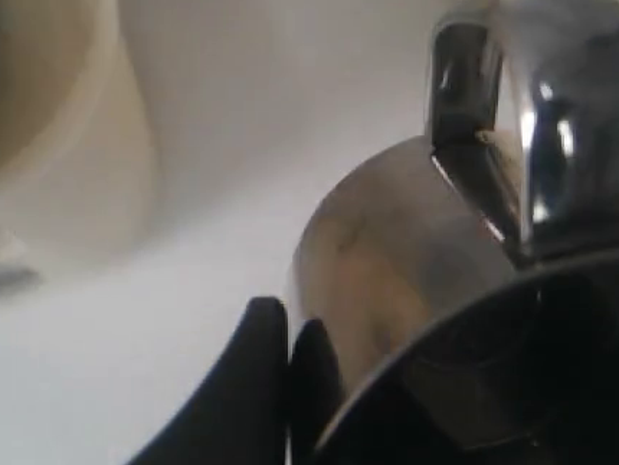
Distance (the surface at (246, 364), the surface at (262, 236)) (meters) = 0.236
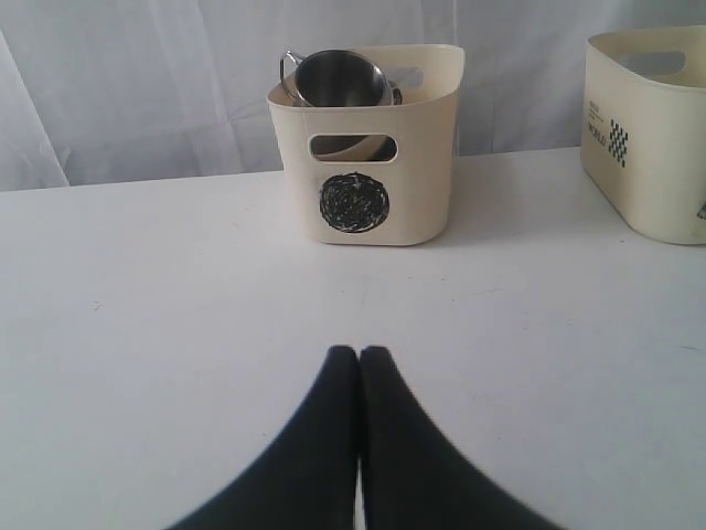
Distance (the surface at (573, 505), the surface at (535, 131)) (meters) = 0.583
